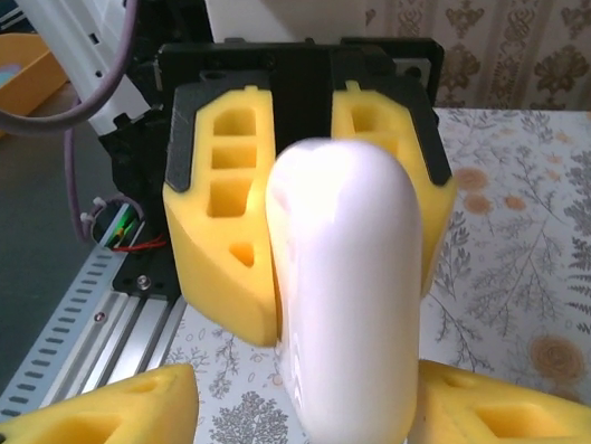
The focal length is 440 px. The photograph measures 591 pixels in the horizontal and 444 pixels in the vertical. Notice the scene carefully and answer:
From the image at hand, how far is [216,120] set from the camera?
0.361 ft

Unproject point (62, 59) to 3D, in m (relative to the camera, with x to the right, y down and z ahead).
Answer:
(-0.187, -0.129, 0.343)

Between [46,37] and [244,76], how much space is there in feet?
0.975

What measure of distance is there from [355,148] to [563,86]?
0.687m

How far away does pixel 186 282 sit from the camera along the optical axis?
4.08 inches

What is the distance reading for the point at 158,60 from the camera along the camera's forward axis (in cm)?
13.4

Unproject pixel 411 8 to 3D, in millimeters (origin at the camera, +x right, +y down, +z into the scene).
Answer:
(156, -287, 580)

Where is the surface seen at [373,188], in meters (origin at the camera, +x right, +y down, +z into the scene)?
(0.012, -0.005, 0.066)

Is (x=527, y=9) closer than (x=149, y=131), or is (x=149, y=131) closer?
(x=149, y=131)

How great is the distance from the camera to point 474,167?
50.9cm

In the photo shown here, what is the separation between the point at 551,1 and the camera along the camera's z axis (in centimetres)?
54.2

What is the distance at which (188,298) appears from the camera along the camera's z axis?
0.107m

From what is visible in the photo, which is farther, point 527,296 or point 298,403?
point 527,296

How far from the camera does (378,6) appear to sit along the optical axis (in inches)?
23.03

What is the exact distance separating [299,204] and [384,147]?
0.047 meters

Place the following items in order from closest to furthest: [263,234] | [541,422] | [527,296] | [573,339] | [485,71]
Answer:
[541,422] < [263,234] < [573,339] < [527,296] < [485,71]

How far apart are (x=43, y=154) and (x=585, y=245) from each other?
673 mm

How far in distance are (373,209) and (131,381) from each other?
5.6 cm

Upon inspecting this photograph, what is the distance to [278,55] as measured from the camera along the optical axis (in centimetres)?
13.3

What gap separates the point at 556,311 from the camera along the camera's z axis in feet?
1.228

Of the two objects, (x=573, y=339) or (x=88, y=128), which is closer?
(x=573, y=339)

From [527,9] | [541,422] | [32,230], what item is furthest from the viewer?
[527,9]

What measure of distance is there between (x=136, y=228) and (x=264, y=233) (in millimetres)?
433
